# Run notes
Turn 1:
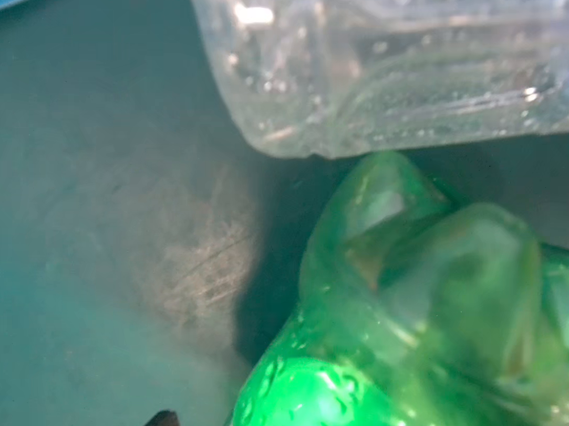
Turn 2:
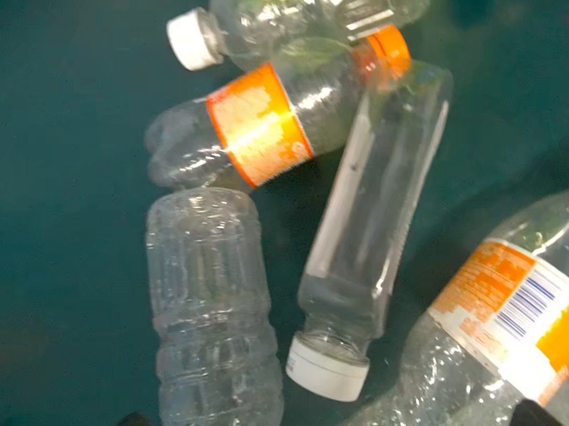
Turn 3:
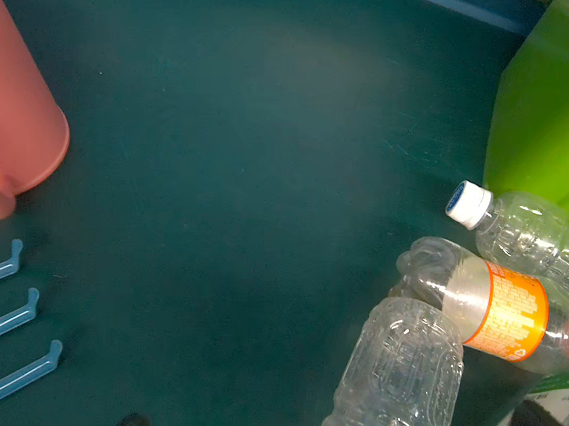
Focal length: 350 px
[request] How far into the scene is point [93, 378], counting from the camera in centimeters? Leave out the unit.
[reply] 21
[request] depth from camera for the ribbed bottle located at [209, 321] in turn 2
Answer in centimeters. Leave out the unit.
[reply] 17
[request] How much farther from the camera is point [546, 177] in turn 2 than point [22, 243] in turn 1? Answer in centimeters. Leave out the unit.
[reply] 7
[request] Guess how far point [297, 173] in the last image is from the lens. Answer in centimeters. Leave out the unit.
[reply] 29
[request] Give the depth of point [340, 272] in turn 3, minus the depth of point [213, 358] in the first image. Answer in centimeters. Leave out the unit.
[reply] 14
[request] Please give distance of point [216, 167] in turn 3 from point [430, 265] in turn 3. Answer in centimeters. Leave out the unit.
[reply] 17
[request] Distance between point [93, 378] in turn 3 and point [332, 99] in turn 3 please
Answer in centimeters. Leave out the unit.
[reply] 27
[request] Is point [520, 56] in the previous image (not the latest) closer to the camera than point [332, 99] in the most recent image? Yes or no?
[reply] Yes.
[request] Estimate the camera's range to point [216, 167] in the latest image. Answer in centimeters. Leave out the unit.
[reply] 29
